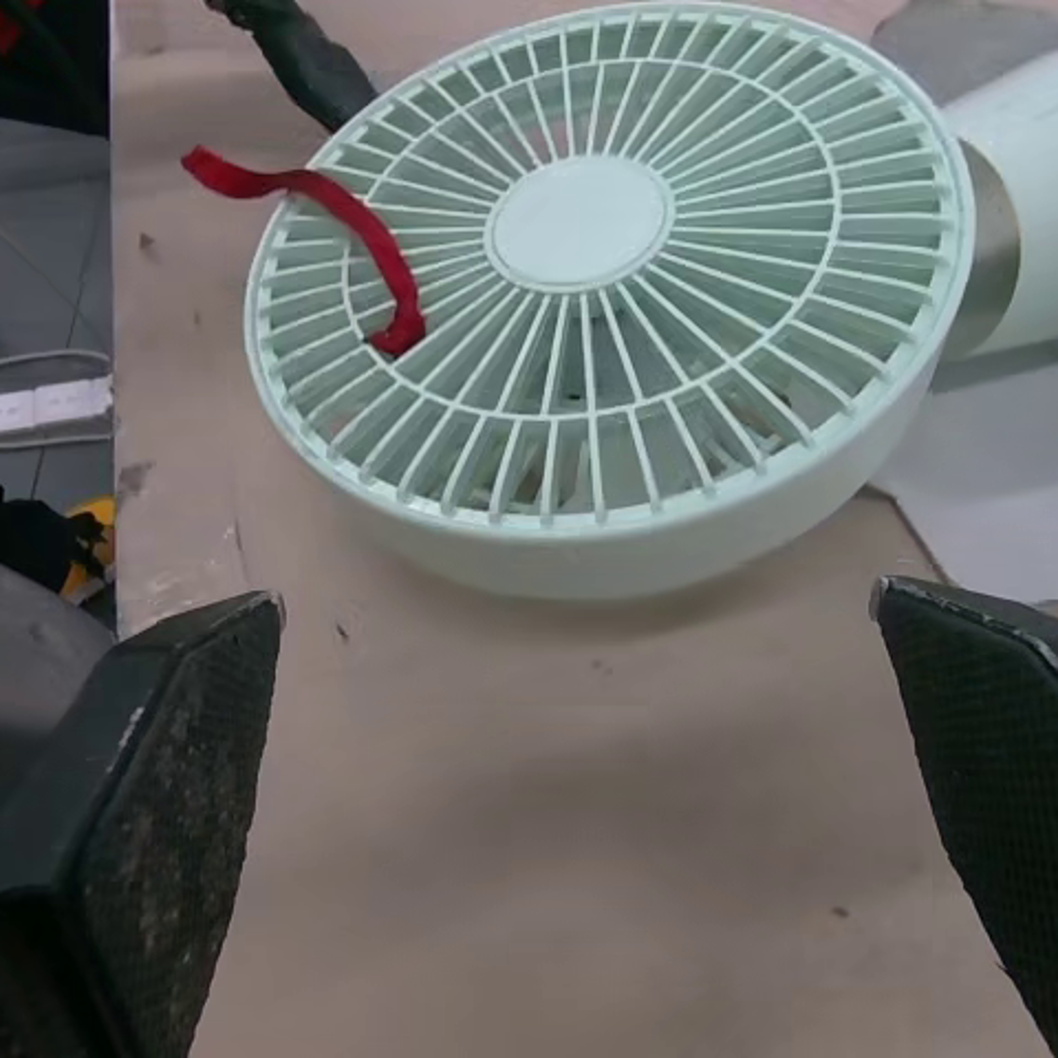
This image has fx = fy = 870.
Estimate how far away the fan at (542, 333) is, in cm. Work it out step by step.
True span ≈ 13.7 cm
Edge pixels: (297, 451), (954, 138)
Span in the image = √((954 - 297)² + (451 - 138)²) = 728 px
Distance = focal length × true span / span in the image = 870 × 13.7 / 728 = 16.4 cm
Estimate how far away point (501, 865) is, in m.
0.165
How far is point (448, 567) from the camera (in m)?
0.158
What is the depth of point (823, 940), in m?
0.158
